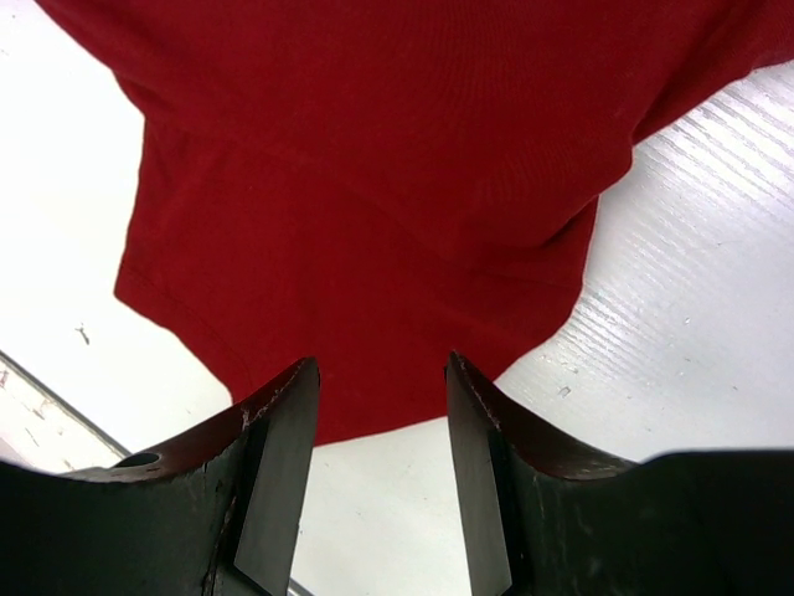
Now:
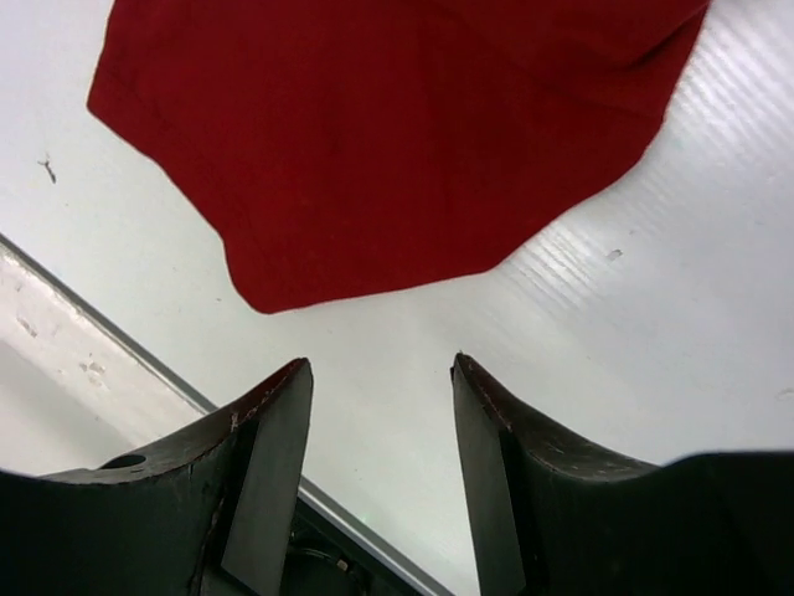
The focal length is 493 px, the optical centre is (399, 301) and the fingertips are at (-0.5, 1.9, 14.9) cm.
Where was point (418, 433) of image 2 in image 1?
[409, 542]
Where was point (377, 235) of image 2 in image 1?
[357, 386]
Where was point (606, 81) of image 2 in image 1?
[523, 260]
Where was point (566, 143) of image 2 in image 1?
[501, 308]
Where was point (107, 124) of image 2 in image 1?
[129, 305]
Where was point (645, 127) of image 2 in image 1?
[565, 295]
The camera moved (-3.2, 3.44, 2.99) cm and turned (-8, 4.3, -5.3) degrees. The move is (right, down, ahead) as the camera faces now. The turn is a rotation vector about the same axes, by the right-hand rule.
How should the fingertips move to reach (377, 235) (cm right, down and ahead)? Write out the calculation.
Match in image 1: (357, 386)
Lens distortion: small
Corrected for the turn = (357, 386) rotated by (8, -4.3, 5.3) degrees = (316, 311)
Parallax in y = 311 - 235 = 76 px
Pixels from centre = 311 - 301 = 10 px
Depth = (focal length * move down - pixels from centre * move ahead) / parallax = (493 * 3.44 - 10 * 2.99) / 76 = (1695.92 - 29.9) / 76 = 1666.02 / 76 = 21.9 cm
Right of the camera = (x - centre x) * depth / focal length = (377 - 399) * 21.9 / 493 = -1.0 cm
Down from the camera = (y - centre y) * depth / focal length = (235 - 301) * 21.9 / 493 = -2.9 cm
Offset = (right, down, depth) - fingertips = (-1.0, -2.9, 21.9) - (-0.5, 1.9, 14.9) = (-0.5, -4.8, 7.0) cm
Between the fingers? no
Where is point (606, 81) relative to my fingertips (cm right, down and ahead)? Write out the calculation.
Match in image 1: (523, 260)
Lens distortion: small
Corrected for the turn = (523, 260) rotated by (8, -4.3, 5.3) degrees = (493, 201)
Parallax in y = 201 - 81 = 120 px
Pixels from centre = 201 - 301 = -100 px
Depth = (focal length * move down - pixels from centre * move ahead) / parallax = (493 * 3.44 - (-100) * 2.99) / 120 = (1695.92 - (-299)) / 120 = 1994.92 / 120 = 16.6 cm
Right of the camera ~ 7.1 cm
Down from the camera ~ -7.6 cm
Offset = (right, down, depth) - fingertips = (7.1, -7.6, 16.6) - (-0.5, 1.9, 14.9) = (7.6, -9.5, 1.7) cm
Between the fingers? no
